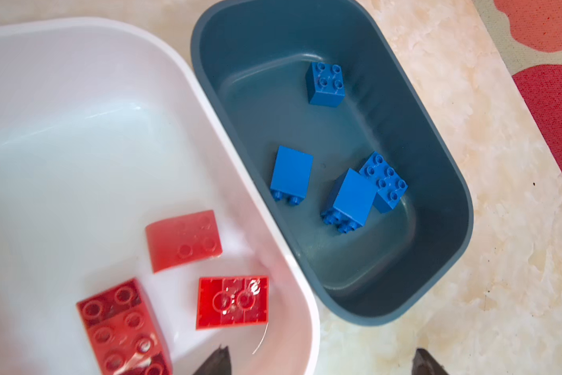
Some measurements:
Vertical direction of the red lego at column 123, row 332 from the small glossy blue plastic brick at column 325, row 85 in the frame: down
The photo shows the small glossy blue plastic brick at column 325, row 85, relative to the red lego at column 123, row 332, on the right.
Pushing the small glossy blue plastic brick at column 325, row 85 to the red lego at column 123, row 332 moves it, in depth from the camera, closer
